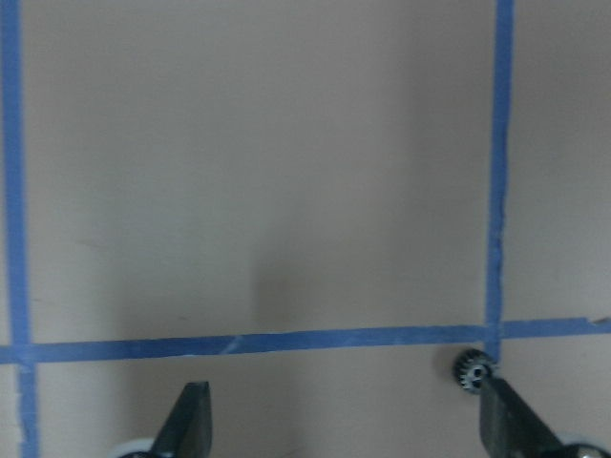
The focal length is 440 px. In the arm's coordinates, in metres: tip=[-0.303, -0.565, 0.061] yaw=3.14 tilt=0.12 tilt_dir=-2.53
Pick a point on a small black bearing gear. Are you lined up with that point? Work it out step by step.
Small black bearing gear: pixel (474, 364)
Spot straight below the gripper: (319, 333)
Offset right in the picture ≈ 0.081 m
Offset up in the picture ≈ -0.020 m
Picture right, in the arm's axes = (cos(yaw), sin(yaw)) = (cos(3.14), sin(3.14)) = (-1.000, 0.002)
Picture up, in the arm's axes = (-sin(yaw), cos(yaw)) = (-0.002, -1.000)
Move = offset right × picture right + offset up × picture up = 0.081 × (-1.000, 0.002) + (-0.020) × (-0.002, -1.000) = (-0.081, 0.020) m
Goal = tip + move = (-0.303, -0.565) + (-0.081, 0.020) = (-0.384, -0.545) m
Length of the move = √((-0.081)² + 0.020²) = 0.083 m
Lined up (within 0.02 m)? 0.083 ≥ 0.02, so no
